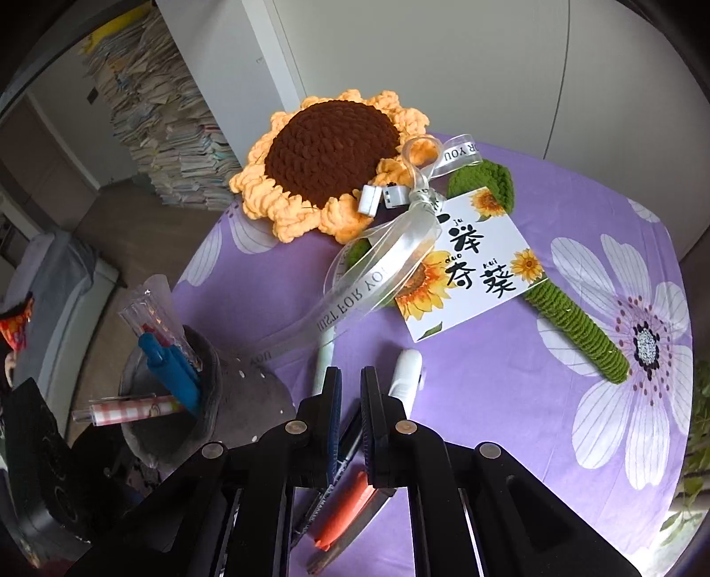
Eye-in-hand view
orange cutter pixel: column 344, row 510
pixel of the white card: column 466, row 262
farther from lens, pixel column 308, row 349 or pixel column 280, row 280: pixel column 280, row 280
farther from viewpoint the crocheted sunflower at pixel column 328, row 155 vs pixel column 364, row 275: crocheted sunflower at pixel column 328, row 155
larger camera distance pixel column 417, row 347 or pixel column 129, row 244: pixel column 129, row 244
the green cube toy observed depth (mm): not visible
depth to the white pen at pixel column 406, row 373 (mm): 156
